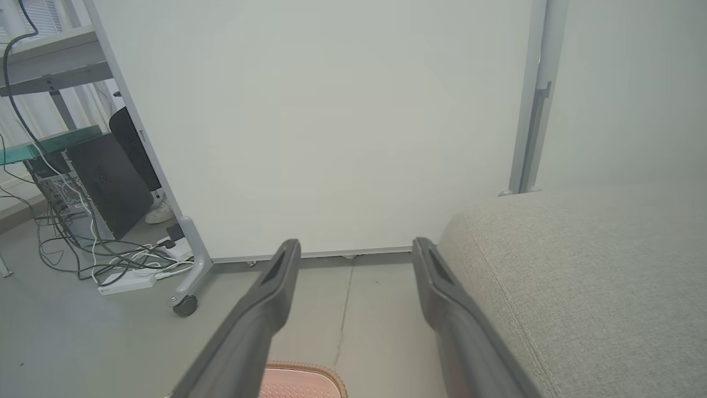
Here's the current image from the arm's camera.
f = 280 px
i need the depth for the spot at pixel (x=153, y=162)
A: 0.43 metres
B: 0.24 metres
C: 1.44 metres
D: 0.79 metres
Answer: D
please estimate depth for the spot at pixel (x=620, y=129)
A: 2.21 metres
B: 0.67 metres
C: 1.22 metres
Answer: B
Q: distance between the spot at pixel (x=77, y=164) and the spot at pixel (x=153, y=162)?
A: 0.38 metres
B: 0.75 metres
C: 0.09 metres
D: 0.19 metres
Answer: B
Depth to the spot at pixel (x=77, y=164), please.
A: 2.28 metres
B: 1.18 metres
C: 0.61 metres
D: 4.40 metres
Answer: B
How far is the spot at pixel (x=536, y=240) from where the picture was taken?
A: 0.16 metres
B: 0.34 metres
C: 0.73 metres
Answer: B
